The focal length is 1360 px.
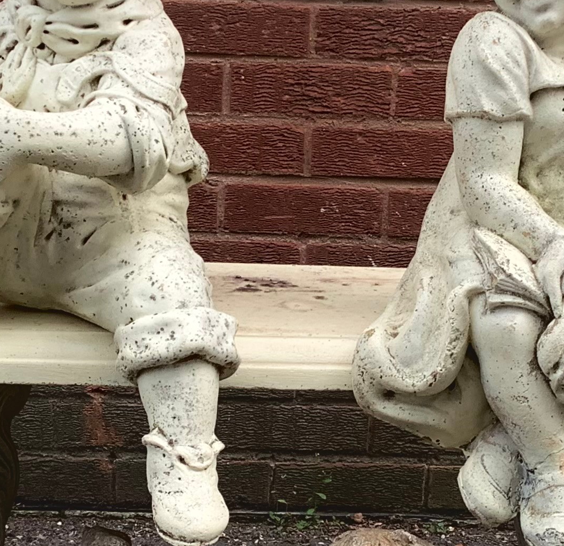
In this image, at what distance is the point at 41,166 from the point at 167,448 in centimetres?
57

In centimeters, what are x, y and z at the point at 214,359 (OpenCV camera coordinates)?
(-12, 16, 247)

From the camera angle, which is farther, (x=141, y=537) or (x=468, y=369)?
(x=141, y=537)

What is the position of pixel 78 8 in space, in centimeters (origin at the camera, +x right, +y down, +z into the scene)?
(-39, -50, 261)

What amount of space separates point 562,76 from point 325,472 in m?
1.75

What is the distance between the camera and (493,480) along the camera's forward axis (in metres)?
2.43

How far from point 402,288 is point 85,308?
0.62 metres

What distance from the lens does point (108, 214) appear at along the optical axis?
258 cm

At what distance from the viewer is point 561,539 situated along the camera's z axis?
91.1 inches

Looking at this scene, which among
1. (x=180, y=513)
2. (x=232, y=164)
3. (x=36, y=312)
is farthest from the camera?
(x=232, y=164)

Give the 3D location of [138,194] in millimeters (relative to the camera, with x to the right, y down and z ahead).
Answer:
(-278, -151, 2642)

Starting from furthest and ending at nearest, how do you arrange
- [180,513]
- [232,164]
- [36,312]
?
[232,164]
[36,312]
[180,513]

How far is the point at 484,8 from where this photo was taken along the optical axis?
3.59 meters

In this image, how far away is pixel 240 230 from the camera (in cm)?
371

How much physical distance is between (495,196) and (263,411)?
5.08 feet

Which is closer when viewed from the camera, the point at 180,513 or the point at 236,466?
the point at 180,513

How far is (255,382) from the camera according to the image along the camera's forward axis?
2.58 metres

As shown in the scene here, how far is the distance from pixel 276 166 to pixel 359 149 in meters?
0.23

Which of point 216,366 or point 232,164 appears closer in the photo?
point 216,366

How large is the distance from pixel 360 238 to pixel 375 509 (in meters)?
0.82

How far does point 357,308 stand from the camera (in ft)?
9.64

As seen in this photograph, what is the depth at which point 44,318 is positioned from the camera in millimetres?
2717

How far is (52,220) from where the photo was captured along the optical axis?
8.50ft
